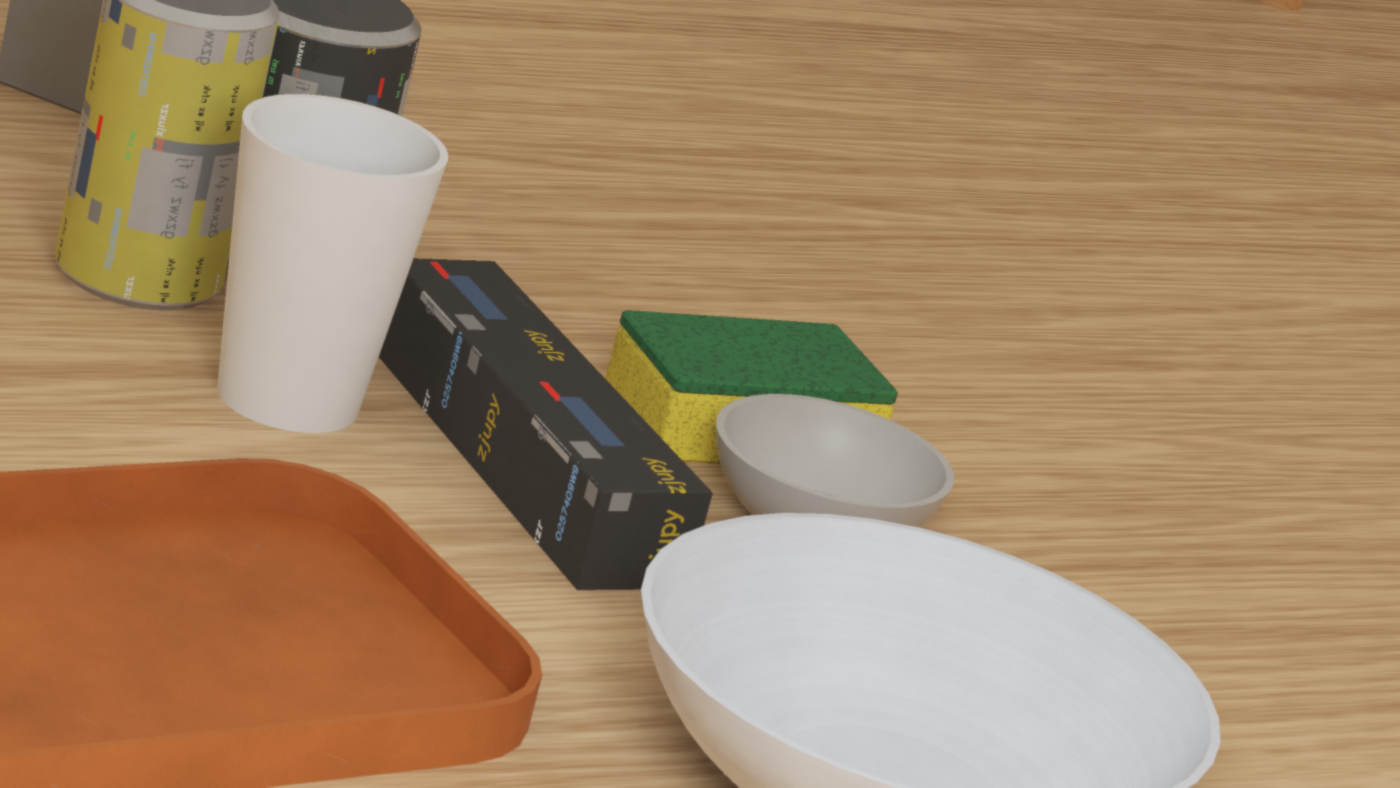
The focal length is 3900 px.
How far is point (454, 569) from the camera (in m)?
1.359
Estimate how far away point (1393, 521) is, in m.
1.608
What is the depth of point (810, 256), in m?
1.725
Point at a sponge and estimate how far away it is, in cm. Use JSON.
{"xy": [731, 367], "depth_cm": 149.2}
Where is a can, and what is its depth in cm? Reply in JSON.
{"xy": [162, 148], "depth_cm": 146.7}
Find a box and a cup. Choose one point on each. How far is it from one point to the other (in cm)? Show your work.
Box: pixel (540, 424), depth ≈ 139.1 cm
Cup: pixel (319, 254), depth ≈ 139.4 cm
Offset in the image plane ≈ 10.0 cm
Depth offset = 139.4 - 139.1 = 0.3 cm
Distance = √(offset in the image plane² + depth offset²) = √(10.0² + 0.3²) = 10.0 cm
